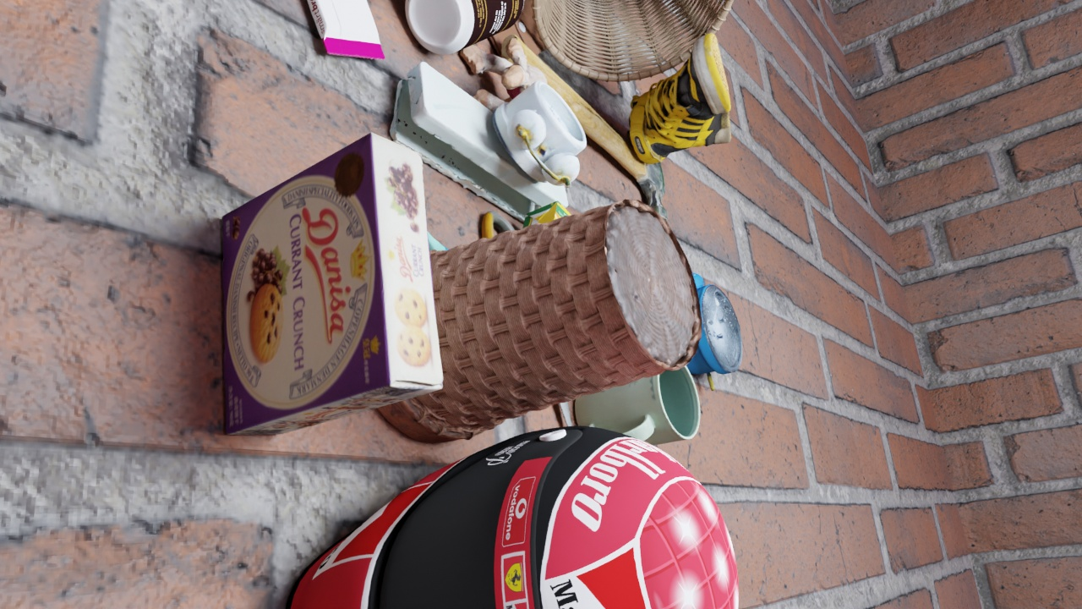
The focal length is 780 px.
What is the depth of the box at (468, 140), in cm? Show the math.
Endpoints: (398, 81), (568, 204)
Real size ≈ 19.6 cm
Apparent size = √((568 - 398)² + (204 - 81)²) = 210 px
Depth = focal length × real size / apparent size = 780 × 19.6 / 210 = 72.8 cm
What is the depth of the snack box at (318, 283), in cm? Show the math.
Endpoints: (335, 152), (335, 418)
Real size ≈ 15.7 cm
Apparent size = 418 - 152 = 266 px
Depth = focal length × real size / apparent size = 780 × 15.7 / 266 = 46.0 cm
